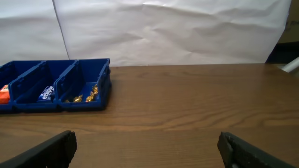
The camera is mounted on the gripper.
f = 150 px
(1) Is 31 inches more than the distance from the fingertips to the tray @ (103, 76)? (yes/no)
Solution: yes
